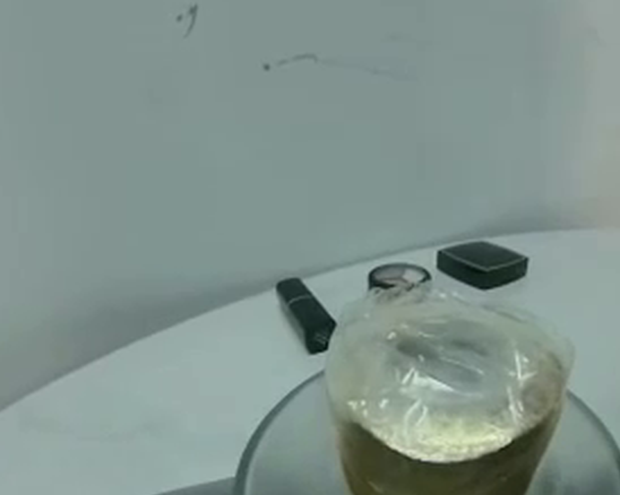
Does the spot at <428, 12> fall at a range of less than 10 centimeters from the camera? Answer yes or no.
No.

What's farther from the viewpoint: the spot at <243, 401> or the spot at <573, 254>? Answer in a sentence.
Comparing the spot at <243, 401> with the spot at <573, 254>, the object at greater depth is the spot at <573, 254>.

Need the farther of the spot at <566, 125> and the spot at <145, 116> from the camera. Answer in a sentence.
Between the spot at <145, 116> and the spot at <566, 125>, the one that lies farther from the camera is the spot at <566, 125>.

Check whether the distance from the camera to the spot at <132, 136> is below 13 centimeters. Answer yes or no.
No.

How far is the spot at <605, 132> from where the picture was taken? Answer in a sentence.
Along the camera's viewing axis, the spot at <605, 132> is 48 centimeters out.

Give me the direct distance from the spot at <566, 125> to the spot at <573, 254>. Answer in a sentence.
In the real scene, the spot at <566, 125> and the spot at <573, 254> are separated by 24 centimeters, point to point.

